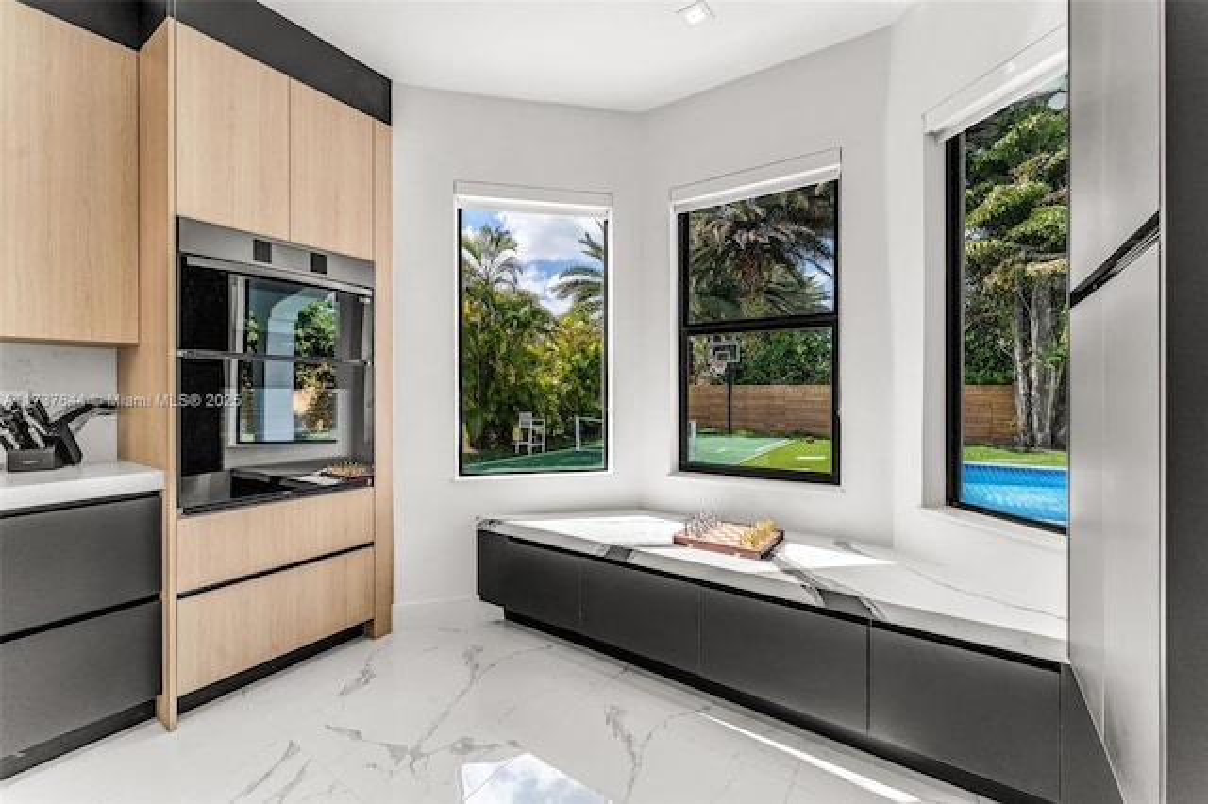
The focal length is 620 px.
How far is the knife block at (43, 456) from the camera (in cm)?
223.6
